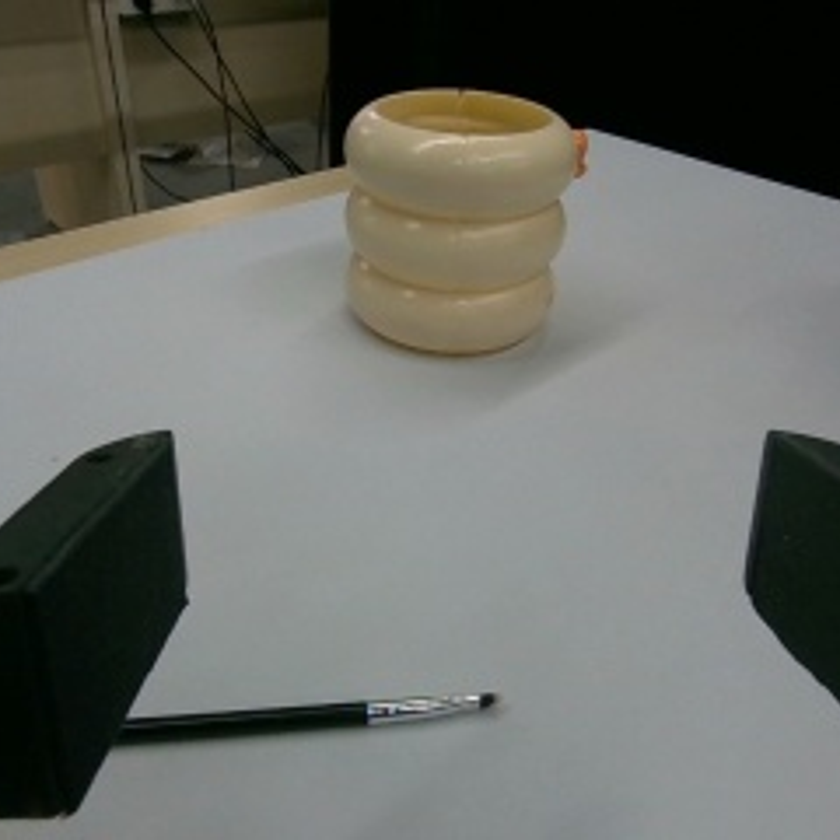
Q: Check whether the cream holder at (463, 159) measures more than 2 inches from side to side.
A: yes
